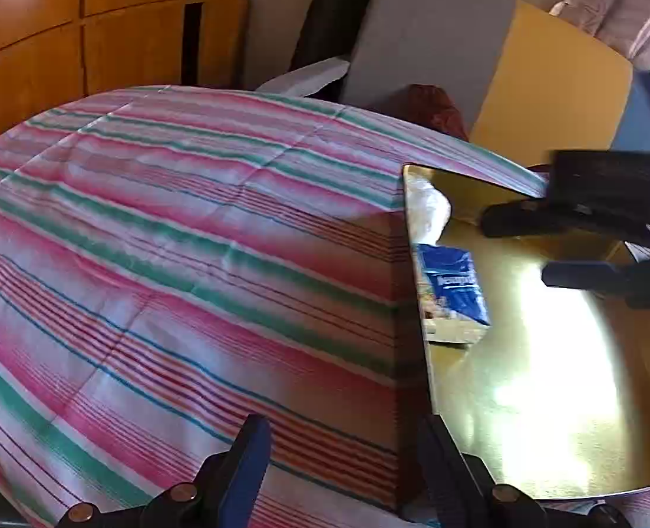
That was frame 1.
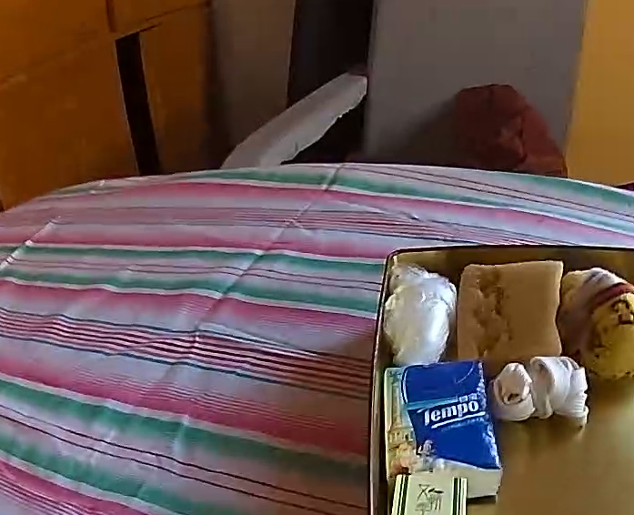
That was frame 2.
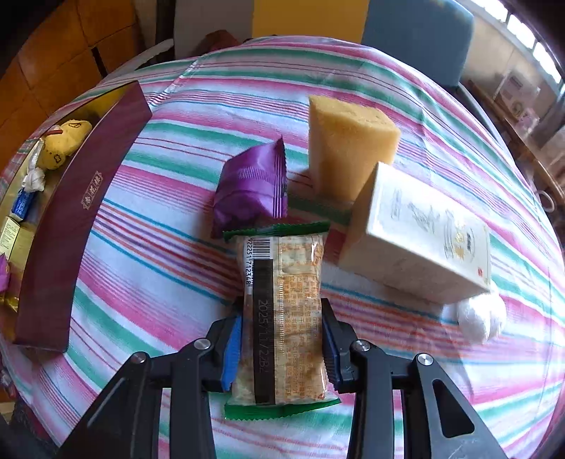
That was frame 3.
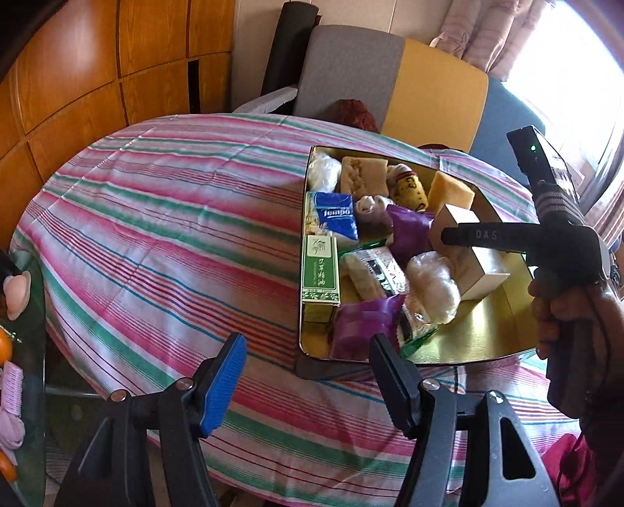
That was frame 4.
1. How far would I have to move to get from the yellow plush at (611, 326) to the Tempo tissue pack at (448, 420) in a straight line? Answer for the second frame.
Straight line: 10.5 centimeters.
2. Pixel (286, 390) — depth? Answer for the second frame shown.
Somewhere near 33.1 centimeters.
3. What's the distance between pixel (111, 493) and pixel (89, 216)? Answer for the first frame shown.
Around 24.9 centimeters.
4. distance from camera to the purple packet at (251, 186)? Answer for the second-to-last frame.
About 11.7 centimeters from the camera.
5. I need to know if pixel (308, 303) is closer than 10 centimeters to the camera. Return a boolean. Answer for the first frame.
false
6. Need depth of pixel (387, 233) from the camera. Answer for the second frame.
Estimated at 47.2 centimeters.
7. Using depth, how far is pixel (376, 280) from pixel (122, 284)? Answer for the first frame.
They're about 18.9 centimeters apart.
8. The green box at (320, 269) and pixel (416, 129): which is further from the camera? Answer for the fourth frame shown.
Pixel (416, 129) is the more distant one.
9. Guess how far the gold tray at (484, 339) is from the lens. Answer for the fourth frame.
Estimated at 20.3 centimeters.
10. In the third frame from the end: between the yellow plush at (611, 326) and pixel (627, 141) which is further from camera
Pixel (627, 141), by depth.
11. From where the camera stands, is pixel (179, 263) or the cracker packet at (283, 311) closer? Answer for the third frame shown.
The cracker packet at (283, 311), I think.
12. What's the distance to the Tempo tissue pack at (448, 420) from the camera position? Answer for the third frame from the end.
It's roughly 25.1 centimeters from the lens.
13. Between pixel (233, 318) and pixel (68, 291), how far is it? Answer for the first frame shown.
approx 13.5 centimeters
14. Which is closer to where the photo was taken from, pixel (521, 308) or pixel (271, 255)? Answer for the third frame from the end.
Pixel (521, 308) is in front.
